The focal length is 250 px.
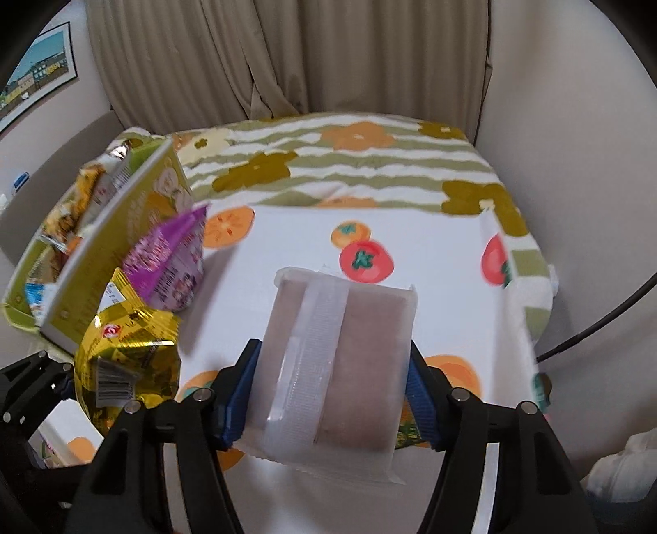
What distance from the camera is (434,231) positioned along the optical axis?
28.7 centimetres

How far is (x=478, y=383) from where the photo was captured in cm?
18.0

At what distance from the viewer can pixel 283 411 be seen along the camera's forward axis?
8.0 cm

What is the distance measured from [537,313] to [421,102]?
1.148 meters

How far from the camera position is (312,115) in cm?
95.9

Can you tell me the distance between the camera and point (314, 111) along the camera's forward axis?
109.6 centimetres

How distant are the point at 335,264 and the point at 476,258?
6.47 inches

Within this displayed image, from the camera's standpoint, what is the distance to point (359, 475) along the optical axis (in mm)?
69

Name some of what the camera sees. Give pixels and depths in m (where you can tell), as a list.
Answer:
- fruit-print tablecloth (296,242): 0.292 m
- black cable (596,329)
- translucent white packet (337,362): 0.089 m

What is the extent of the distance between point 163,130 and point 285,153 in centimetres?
105.5

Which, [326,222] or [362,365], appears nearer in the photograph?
[362,365]

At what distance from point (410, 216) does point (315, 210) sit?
124 mm

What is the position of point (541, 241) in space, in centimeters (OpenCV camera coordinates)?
(69.8, -12.8, 59.8)

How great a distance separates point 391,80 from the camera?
3.016 feet

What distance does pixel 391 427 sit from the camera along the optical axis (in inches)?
3.08

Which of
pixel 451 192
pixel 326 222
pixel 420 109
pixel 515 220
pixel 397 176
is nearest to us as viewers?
pixel 326 222

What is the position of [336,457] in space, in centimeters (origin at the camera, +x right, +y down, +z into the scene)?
(0.3, 6.1, 7.2)

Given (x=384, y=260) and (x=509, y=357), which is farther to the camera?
(x=384, y=260)
